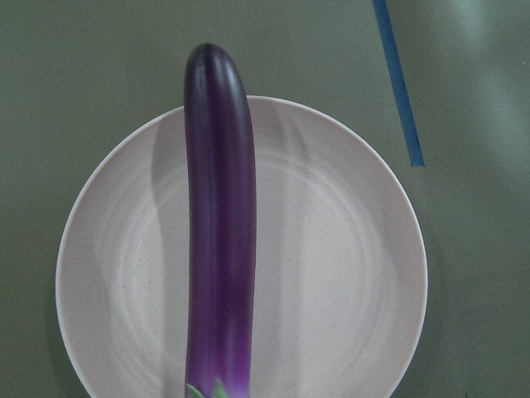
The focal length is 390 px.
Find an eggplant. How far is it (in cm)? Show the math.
Position in the image: (219, 138)
Edge pixels: (190, 221), (256, 220)
Size in the image = √((256 − 190)² + (221 − 220)²) = 66 px
Real size ≈ 4.0 cm
Depth = focal length × real size ÷ size in the image = 390 × 4.0 ÷ 66 = 23.6 cm
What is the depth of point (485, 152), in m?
0.295
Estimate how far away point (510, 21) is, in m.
0.314
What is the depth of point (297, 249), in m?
0.267
